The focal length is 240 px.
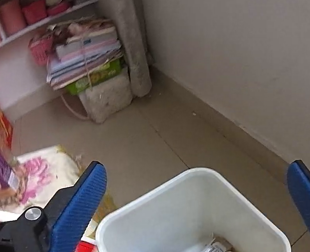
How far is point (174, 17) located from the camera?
0.72m

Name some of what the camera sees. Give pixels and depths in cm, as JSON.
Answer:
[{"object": "bin", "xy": [276, 231], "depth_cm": 26.8}]

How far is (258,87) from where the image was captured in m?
0.53

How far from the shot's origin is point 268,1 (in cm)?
37.2

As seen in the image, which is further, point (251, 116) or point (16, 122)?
point (16, 122)

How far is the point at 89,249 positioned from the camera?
330 millimetres

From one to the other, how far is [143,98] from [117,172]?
38.8 cm

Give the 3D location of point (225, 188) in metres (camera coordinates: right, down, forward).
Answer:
(0.106, 0.099, 0.355)

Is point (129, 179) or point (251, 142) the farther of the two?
point (129, 179)

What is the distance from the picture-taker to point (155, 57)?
3.373 feet

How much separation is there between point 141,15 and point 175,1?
29.3cm

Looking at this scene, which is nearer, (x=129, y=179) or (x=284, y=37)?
(x=284, y=37)

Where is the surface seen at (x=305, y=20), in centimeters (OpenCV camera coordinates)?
(25.1, -17.7, 31.9)

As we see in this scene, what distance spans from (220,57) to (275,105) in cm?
20.4

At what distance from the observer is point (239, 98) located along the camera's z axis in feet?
2.03

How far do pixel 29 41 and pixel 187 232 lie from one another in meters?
1.15

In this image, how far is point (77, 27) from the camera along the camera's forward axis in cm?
82.2

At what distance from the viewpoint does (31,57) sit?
1.14 m
